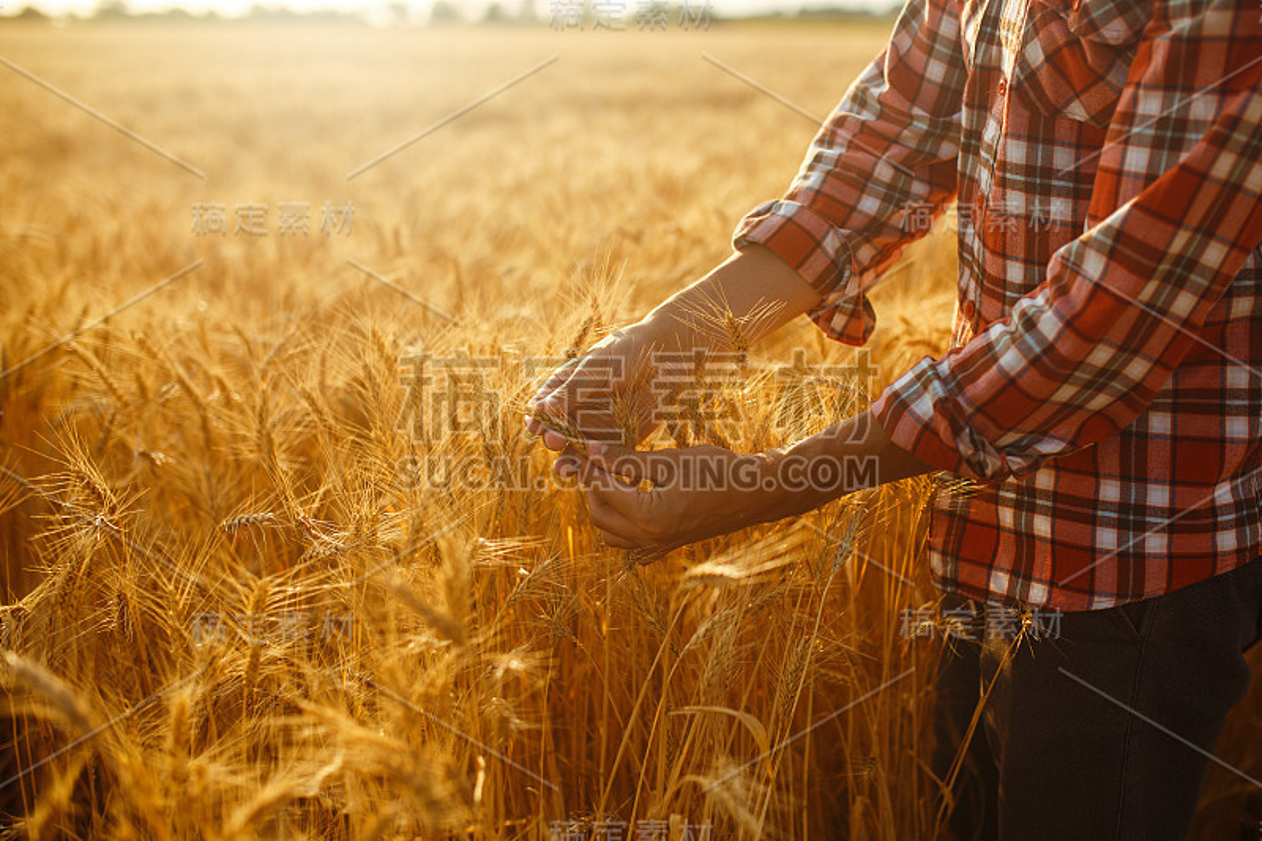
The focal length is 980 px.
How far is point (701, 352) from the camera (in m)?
0.732
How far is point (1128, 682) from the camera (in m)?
0.615
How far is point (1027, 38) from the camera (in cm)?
59.8
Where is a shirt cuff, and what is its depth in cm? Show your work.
Location: (813, 264)
Edge pixels: (762, 204), (871, 333)
Apparent size = √((871 − 762)² + (333 − 204)²) = 169 px
Physical size ≈ 13.0 cm
Distance = focal length × physical size ÷ apparent size = 980 × 13.0 ÷ 169 = 75.4 cm
